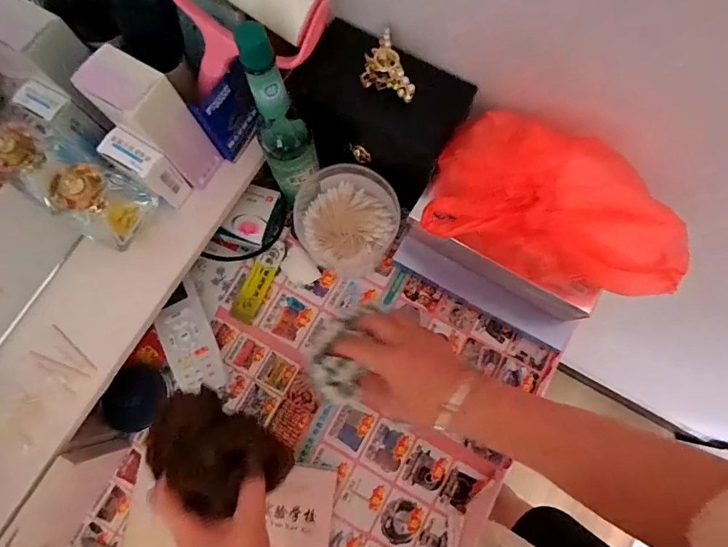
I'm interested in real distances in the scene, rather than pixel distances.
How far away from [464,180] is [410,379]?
0.162m

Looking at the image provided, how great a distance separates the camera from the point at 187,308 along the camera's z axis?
0.440 meters

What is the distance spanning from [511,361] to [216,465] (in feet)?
1.014

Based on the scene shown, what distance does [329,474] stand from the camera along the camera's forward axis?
0.417 m

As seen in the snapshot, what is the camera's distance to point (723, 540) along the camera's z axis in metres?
0.201

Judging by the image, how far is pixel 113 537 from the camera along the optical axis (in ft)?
1.353

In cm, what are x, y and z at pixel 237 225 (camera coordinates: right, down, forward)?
(-13.7, -5.2, 44.3)

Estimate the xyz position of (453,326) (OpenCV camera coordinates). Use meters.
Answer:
(0.099, 0.059, 0.453)

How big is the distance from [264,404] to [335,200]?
23.3cm

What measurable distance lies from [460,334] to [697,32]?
0.322 metres

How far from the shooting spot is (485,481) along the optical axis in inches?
16.27

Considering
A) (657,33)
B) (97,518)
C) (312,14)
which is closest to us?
(312,14)

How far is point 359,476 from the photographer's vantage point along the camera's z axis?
16.57 inches

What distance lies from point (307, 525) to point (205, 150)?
373 mm

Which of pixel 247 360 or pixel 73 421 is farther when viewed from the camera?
pixel 247 360

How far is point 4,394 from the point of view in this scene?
0.359 meters

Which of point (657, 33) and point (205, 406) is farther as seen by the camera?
point (657, 33)

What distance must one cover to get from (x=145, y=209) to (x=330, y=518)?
346mm

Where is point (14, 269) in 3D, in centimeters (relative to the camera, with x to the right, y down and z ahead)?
(-33.0, -0.4, 38.5)

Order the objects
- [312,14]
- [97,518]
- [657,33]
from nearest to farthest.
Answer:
[312,14], [657,33], [97,518]

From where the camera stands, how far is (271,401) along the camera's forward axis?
0.438 m

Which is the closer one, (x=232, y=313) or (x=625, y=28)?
(x=625, y=28)

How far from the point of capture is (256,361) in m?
0.448
